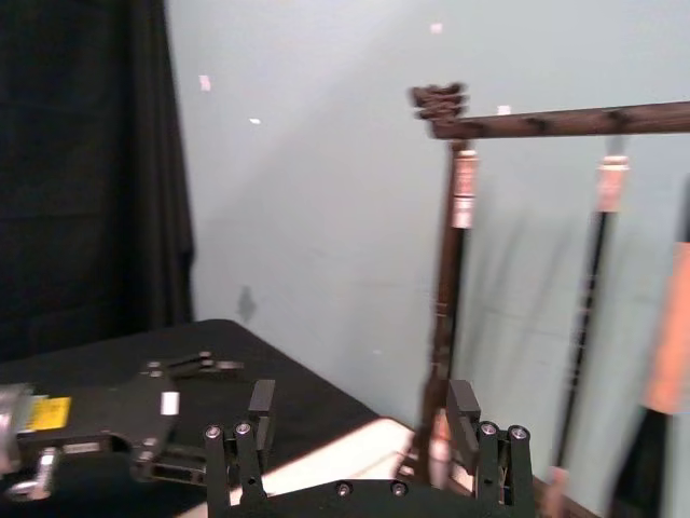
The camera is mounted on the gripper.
**Question:** Tell me the distance between the camera and pixel (350, 101). Roughly is fine.
**Answer:** 541 mm

**Question:** Estimate how far pixel (636, 326) lies from pixel (367, 146) in the physical scene. Roughly is fine.
**Answer:** 342 mm

**Question:** If I'm looking through this camera, how far away is pixel (624, 43)? Roughly is fine.
**Answer:** 313 mm

**Question:** Report the depth difference of pixel (636, 326) with respect to pixel (681, 356). Roughly is fine.
**Answer:** 128 mm

